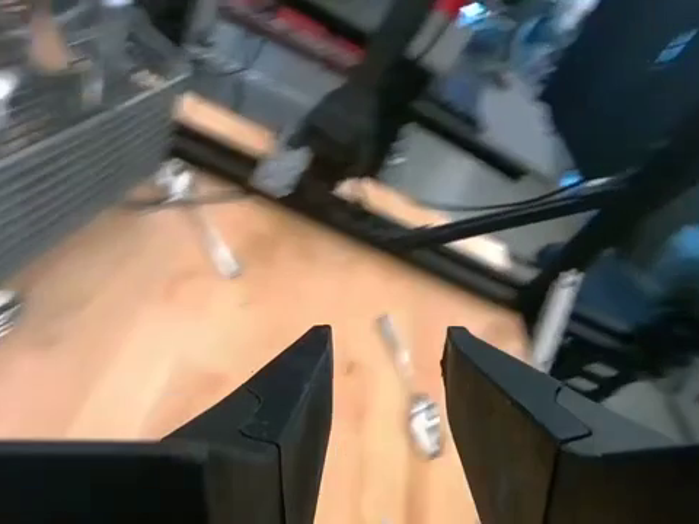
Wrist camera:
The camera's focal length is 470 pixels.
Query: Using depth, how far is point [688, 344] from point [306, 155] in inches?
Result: 25.1
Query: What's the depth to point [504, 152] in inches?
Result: 40.1
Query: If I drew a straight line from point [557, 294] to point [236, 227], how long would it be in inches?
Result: 17.4
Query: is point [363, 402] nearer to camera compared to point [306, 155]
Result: Yep
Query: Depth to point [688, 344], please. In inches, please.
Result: 27.9
